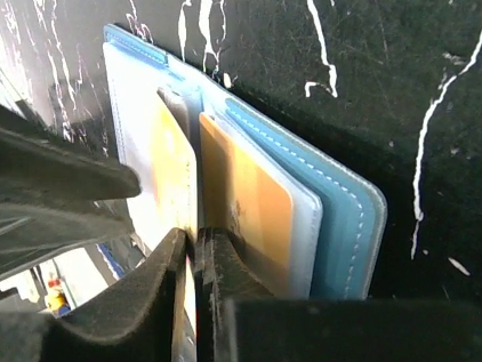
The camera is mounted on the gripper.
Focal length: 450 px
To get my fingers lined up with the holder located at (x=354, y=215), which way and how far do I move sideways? Right 3.6 centimetres
